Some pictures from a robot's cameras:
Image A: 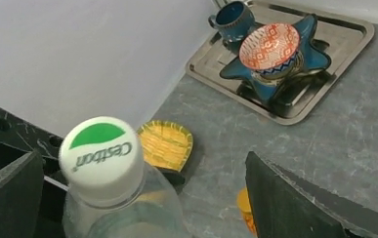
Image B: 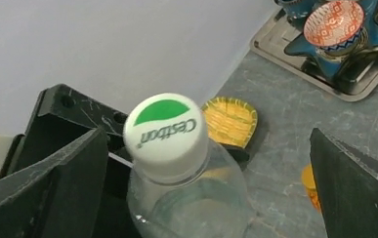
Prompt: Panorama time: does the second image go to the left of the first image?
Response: Yes

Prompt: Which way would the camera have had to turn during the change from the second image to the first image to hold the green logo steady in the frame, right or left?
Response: Left

